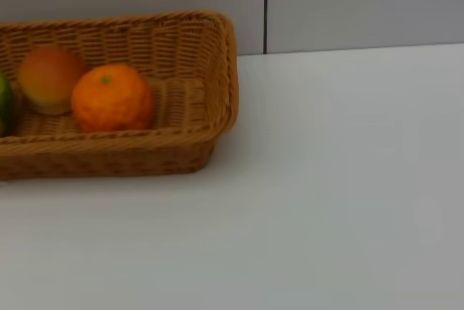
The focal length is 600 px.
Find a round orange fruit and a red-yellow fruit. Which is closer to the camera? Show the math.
Round orange fruit: at (113, 99), depth ~ 53.5 cm
Red-yellow fruit: at (51, 70), depth ~ 59.0 cm
Comparison: 53.5 < 59.0
Answer: round orange fruit
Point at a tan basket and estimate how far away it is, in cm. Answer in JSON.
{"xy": [185, 50], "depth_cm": 62.5}
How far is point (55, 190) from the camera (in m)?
0.552
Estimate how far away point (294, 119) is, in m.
0.596
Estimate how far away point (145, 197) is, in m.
0.537
